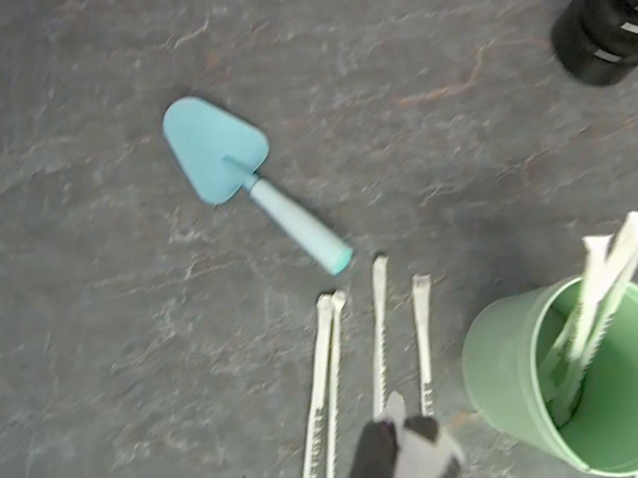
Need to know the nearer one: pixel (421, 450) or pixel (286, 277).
Pixel (421, 450).
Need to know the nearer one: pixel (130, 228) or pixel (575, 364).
Pixel (575, 364).
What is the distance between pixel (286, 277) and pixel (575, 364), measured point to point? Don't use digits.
Twenty-four centimetres.
